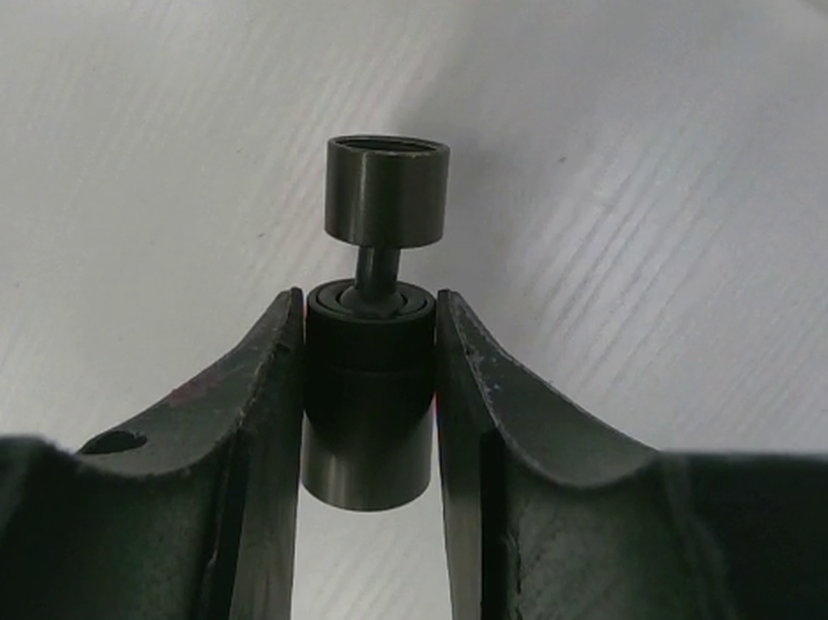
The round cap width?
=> 1.0 inches
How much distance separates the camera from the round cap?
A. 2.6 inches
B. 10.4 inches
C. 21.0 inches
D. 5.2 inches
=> D
